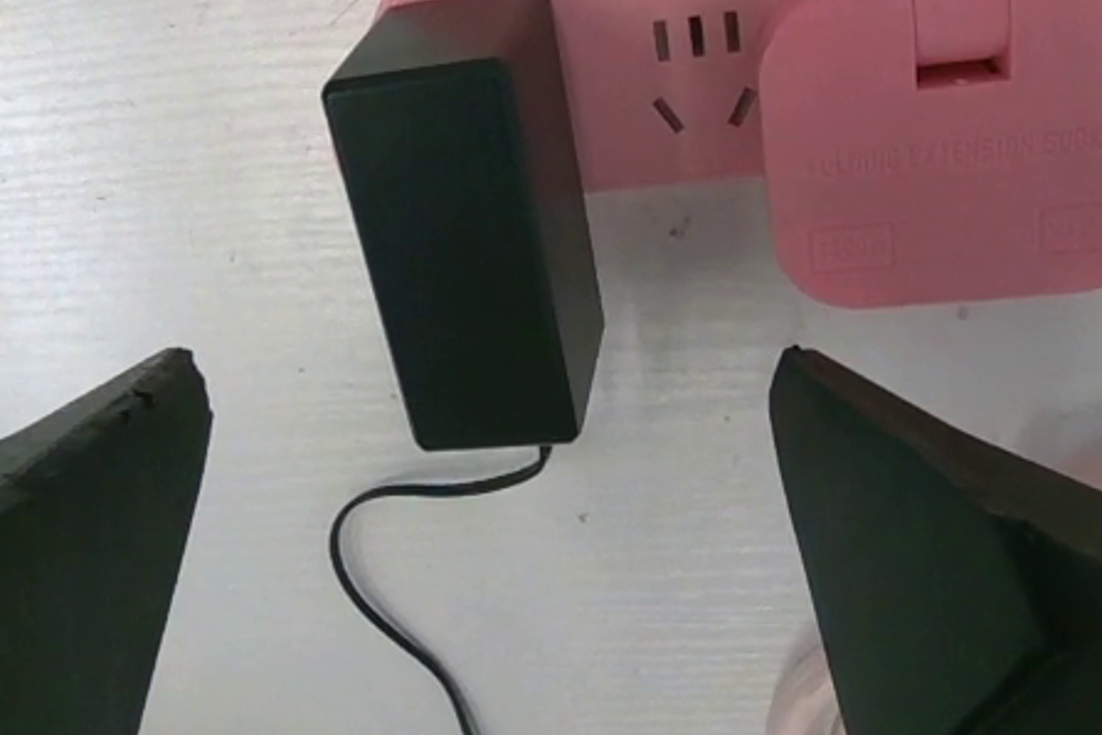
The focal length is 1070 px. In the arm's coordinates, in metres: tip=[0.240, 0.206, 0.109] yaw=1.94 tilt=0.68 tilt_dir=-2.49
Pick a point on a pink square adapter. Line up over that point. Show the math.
Pink square adapter: at (841, 28)
Where the gripper would land: (528, 321)
Error right in the image ≈ 0.047 m
Error up in the image ≈ 0.047 m
Image right, in the arm's axes = (cos(yaw), sin(yaw)) = (cos(1.94), sin(1.94)) = (-0.361, 0.933)
Image up, in the arm's axes = (-sin(yaw), cos(yaw)) = (-0.933, -0.361)
Move = error right · image right + error up · image up = 0.047 · (-0.361, 0.933) + 0.047 · (-0.933, -0.361) = (-0.061, 0.027) m
New position = tip + move = (0.240, 0.206) + (-0.061, 0.027) = (0.179, 0.233) m
Distance to move = √((-0.061)² + 0.027²) = 0.067 m
Lined up already (within 0.02 m)? 0.067 ≥ 0.02, so no
